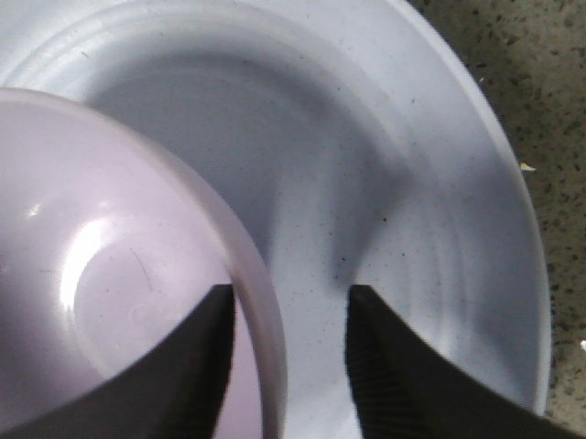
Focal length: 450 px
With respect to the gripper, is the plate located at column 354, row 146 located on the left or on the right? right
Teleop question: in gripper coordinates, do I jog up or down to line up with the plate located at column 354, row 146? up
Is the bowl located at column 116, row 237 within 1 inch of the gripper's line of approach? No.
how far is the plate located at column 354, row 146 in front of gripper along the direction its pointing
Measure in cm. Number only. 3.2
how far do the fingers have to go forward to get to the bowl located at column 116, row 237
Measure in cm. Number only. 4.0
